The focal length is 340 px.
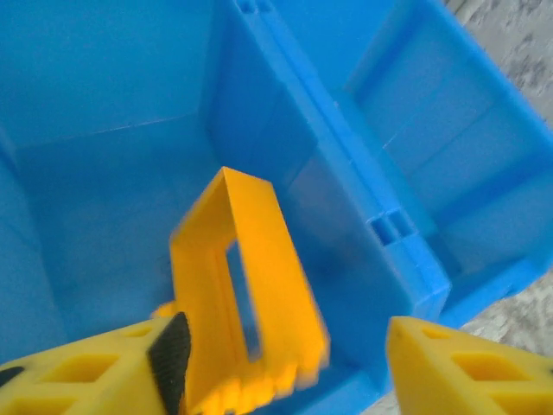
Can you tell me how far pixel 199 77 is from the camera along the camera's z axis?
234 mm

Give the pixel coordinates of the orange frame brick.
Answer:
(268, 259)

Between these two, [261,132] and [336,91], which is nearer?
[261,132]

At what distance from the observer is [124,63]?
0.659ft

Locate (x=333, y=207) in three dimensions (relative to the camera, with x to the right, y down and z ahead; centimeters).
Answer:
(2.4, 0.0, 15.1)

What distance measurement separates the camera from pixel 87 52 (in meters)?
0.184

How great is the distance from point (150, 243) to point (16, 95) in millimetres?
110

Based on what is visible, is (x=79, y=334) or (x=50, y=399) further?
(x=79, y=334)

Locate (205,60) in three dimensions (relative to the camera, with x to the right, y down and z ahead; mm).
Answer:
(-50, -97, 224)

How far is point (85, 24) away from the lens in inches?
6.74

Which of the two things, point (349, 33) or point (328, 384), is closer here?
point (328, 384)

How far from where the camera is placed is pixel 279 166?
185 mm

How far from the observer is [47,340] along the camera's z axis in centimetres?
15.4

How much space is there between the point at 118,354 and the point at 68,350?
1.1 cm

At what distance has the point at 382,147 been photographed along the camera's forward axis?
12.40 inches

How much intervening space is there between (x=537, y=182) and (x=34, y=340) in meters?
0.286

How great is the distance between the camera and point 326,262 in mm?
172

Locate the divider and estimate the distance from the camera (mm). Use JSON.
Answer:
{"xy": [346, 165], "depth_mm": 147}

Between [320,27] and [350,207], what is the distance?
0.170 m
